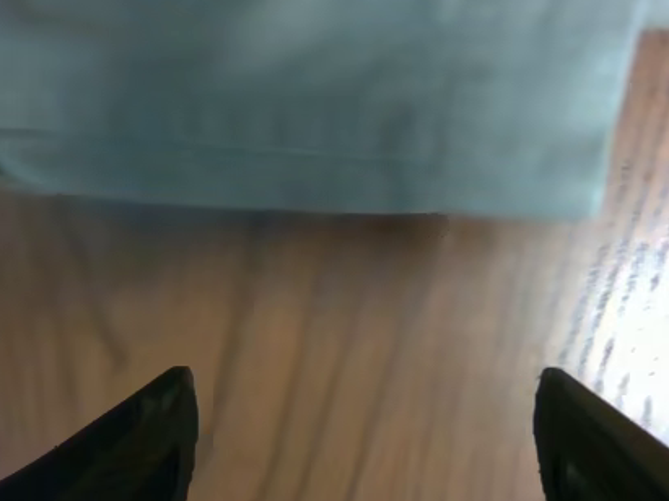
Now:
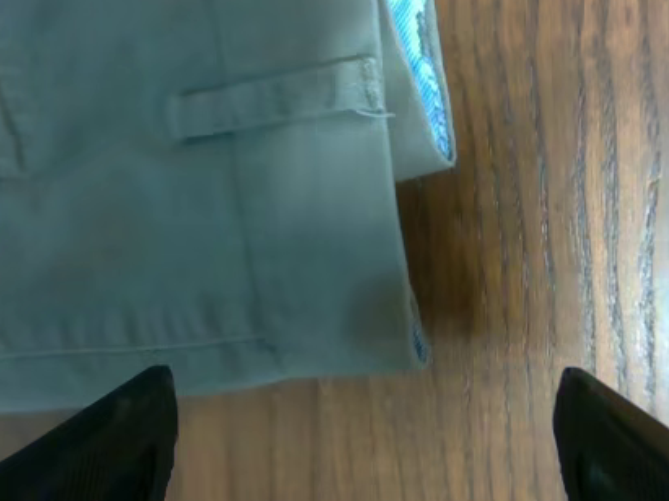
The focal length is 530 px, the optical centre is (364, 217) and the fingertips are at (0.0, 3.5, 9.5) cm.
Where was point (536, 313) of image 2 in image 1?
out of view
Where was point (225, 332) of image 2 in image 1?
[400, 149]
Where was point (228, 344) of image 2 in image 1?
[395, 162]
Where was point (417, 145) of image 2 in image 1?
out of view
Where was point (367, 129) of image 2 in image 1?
out of view
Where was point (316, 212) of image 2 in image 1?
[546, 37]
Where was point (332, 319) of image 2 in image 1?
[525, 155]
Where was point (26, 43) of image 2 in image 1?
out of view
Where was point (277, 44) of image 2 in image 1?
out of view
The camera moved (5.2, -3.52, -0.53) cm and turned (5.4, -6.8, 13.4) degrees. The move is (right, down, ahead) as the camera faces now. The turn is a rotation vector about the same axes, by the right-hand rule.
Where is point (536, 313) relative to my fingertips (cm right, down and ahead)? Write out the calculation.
In image 1: out of view, so can't triangulate
Estimated depth: about 12.2 cm
Right of the camera = (x - centre x) * depth / focal length = (536 - 364) * 12.2 / 530 = 4.0 cm
Down from the camera = (y - centre y) * depth / focal length = (313 - 217) * 12.2 / 530 = 2.2 cm
From the fingertips = (right, down, depth) - fingertips = (4.0, 2.2, 12.2) - (0.0, 3.5, 9.5) = (4.0, -1.3, 2.7) cm
If I closed now, would that point be between the fingertips? no
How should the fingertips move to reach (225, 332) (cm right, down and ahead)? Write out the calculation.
In image 1: (400, 149)
Lens distortion: small
Corrected for the turn = (400, 149) rotated by (-5.4, 6.8, -13.4) degrees = (452, 184)
Shift in x = 452 - 225 = 227 px
Pixels from centre = 452 - 364 = 88 px
Depth = (focal length * move right - pixels from centre * move ahead) / shift = (530 * 5.2 - 88 * (-0.53)) / 227 = (2756 - (-46.64)) / 227 = 2802.64 / 227 = 12.3 cm
Right of the camera = (x - centre x) * depth / focal length = (225 - 364) * 12.3 / 530 = -3.2 cm
Down from the camera = (y - centre y) * depth / focal length = (332 - 217) * 12.3 / 530 = 2.7 cm
From the fingertips = (right, down, depth) - fingertips = (-3.2, 2.7, 12.3) - (0.0, 3.5, 9.5) = (-3.2, -0.8, 2.8) cm
If I closed now, would that point be between the fingertips? no
